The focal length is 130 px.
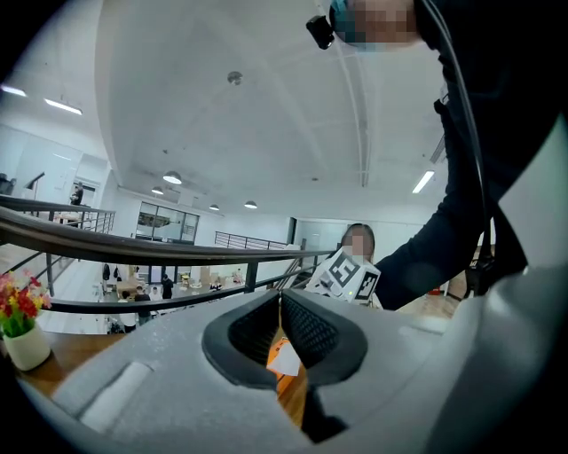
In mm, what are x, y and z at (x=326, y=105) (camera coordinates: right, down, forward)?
(827, -2305, 1998)

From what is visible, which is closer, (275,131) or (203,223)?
(275,131)

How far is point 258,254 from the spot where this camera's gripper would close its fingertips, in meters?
0.71

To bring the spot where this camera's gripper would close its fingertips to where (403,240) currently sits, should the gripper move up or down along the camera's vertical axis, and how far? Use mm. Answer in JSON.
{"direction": "down", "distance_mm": 467}

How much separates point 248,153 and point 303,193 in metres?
2.77

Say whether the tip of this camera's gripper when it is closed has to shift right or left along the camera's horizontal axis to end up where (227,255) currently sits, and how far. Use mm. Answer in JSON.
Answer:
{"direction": "left", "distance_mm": 273}

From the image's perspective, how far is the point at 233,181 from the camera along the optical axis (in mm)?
5859

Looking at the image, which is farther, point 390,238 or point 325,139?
point 390,238

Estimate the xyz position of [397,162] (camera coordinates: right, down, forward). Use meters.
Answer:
(3.116, -1.727, 2.808)

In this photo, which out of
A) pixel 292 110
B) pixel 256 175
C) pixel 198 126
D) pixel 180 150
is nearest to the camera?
pixel 292 110

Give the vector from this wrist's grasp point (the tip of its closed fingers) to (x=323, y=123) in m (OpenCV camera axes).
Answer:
(0.879, -2.296, 2.347)

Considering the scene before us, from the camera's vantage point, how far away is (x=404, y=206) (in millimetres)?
3742

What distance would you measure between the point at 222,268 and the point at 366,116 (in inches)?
430.79

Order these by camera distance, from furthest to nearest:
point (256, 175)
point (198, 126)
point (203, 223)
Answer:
point (203, 223), point (256, 175), point (198, 126)

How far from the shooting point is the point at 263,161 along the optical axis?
4283 mm

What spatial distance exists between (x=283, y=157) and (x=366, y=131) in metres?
2.45

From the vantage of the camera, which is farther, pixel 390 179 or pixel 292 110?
pixel 390 179

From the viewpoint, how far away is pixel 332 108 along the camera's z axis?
203.0cm

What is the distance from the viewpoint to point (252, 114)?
2431 millimetres

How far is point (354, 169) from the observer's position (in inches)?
153.85

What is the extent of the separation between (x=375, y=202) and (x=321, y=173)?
7.408 feet

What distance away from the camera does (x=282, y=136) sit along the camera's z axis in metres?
3.04

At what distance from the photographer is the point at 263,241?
21.801ft

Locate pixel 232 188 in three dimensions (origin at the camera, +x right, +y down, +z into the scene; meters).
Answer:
(-2.601, -1.947, 6.603)

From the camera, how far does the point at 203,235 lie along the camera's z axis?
7.34 m

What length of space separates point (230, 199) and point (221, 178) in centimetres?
190.0

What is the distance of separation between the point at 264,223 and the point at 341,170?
4309 mm
